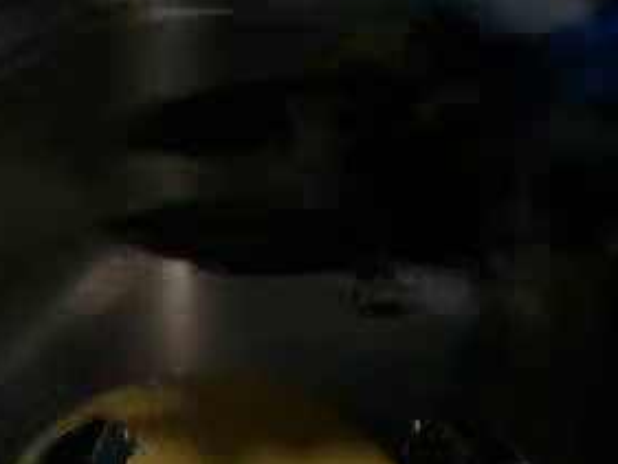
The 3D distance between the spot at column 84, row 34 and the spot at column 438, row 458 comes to 48.7 centimeters.
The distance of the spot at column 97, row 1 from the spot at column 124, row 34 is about 2.9 centimeters.
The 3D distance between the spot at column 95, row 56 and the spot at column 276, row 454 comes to 27.2 centimeters.
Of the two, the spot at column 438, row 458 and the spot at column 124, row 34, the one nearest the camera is the spot at column 438, row 458.
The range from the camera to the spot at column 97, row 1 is 57.3 centimeters.
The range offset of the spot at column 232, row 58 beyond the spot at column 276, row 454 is 16.7 centimeters.
